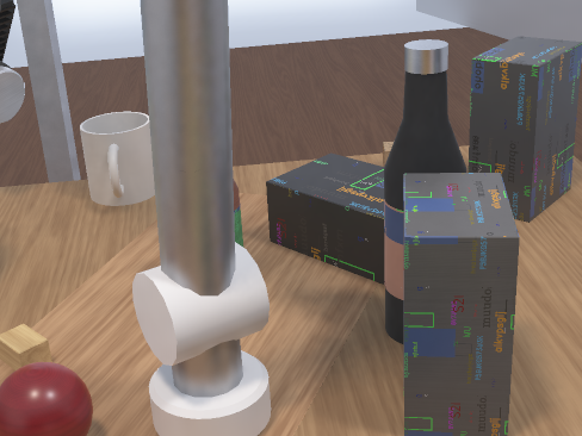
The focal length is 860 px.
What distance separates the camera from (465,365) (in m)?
0.554

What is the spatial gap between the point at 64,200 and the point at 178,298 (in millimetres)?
499

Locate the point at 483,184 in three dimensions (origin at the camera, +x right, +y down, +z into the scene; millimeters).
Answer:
(128, -23, 587)

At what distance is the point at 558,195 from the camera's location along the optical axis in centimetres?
91.7

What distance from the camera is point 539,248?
821 millimetres

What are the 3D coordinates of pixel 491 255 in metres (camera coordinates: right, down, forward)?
(0.118, 0.022, 0.520)

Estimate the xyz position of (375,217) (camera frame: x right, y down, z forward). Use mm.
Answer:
(72, -1, 750)

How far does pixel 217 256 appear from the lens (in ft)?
1.740

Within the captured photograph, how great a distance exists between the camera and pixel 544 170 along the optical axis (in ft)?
2.858

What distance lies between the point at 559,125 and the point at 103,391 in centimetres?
51.9

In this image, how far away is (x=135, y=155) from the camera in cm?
94.9

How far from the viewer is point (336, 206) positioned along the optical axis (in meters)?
0.778

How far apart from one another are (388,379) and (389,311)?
6.3 centimetres

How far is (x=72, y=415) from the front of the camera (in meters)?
0.546

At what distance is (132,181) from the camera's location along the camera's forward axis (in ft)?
3.142
